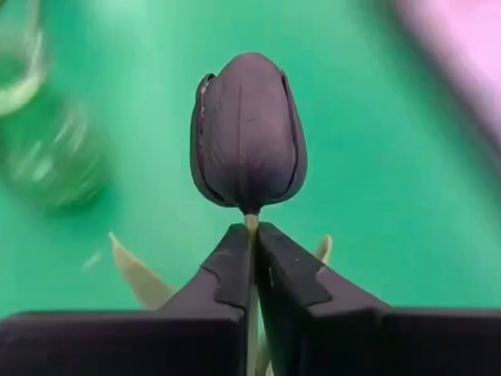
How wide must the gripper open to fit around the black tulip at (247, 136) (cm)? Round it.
A gripper closing on the black tulip at (247, 136) needs an opening of about 4 cm.

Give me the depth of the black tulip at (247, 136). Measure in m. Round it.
Looking through the camera, the black tulip at (247, 136) is about 0.10 m away.

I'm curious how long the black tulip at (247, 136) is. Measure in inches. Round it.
The true length of the black tulip at (247, 136), not its pixel size, is 2 in.

